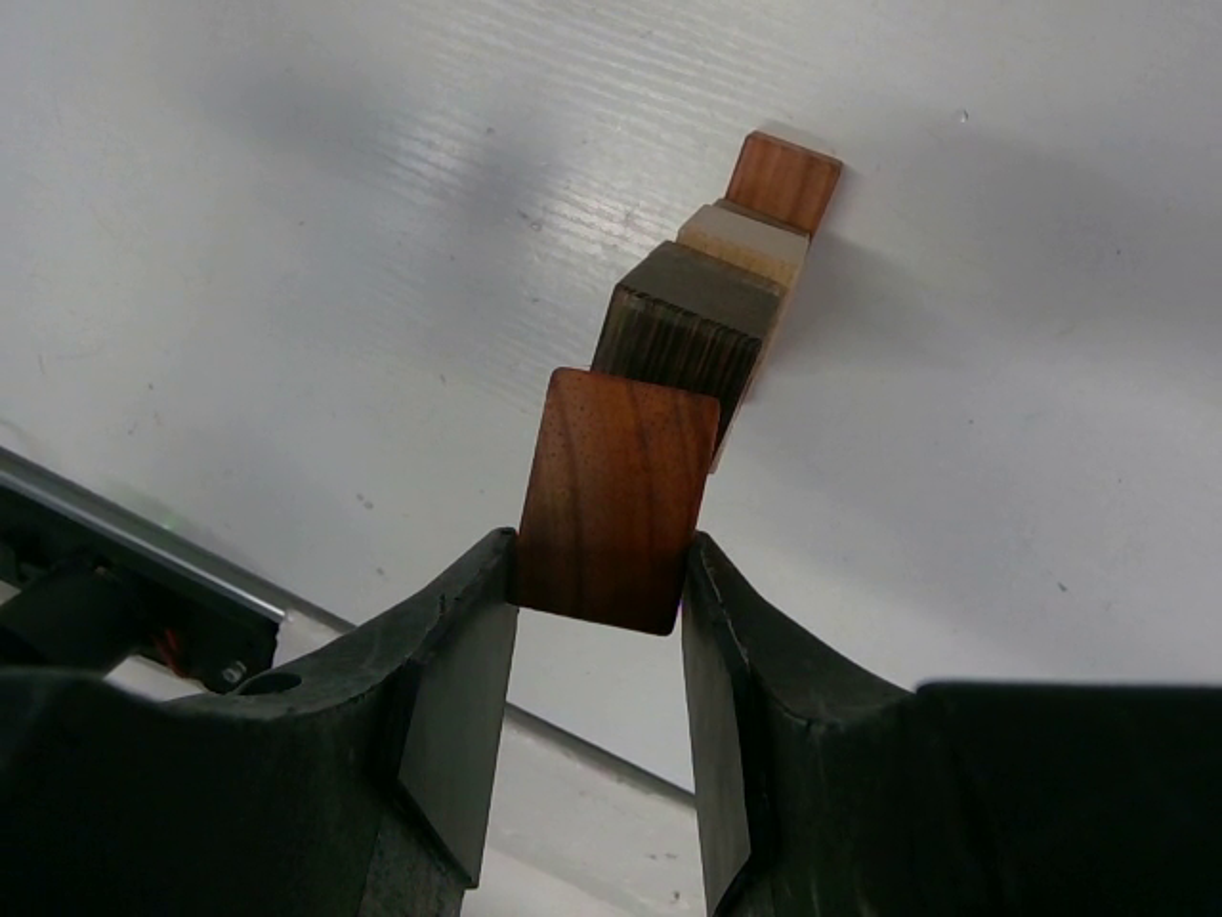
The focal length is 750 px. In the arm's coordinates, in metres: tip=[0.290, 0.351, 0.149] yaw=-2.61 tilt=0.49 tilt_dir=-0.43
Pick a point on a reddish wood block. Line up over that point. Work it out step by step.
Reddish wood block: at (625, 447)
Spot straight below the gripper: (599, 547)
Error right in the picture ≈ 0.008 m
Error up in the picture ≈ 0.027 m
Picture right, in the arm's axes = (cos(yaw), sin(yaw)) = (cos(-2.61), sin(-2.61)) = (-0.862, -0.507)
Picture up, in the arm's axes = (-sin(yaw), cos(yaw)) = (0.507, -0.862)
Move = error right · picture right + error up · picture up = 0.008 · (-0.862, -0.507) + 0.027 · (0.507, -0.862) = (0.007, -0.027) m
Target = tip + move = (0.290, 0.351) + (0.007, -0.027) = (0.297, 0.324) m
Distance to move = √(0.007² + (-0.027)²) = 0.028 m
Lined up already (within 0.02 m)? 0.028 ≥ 0.02, so no
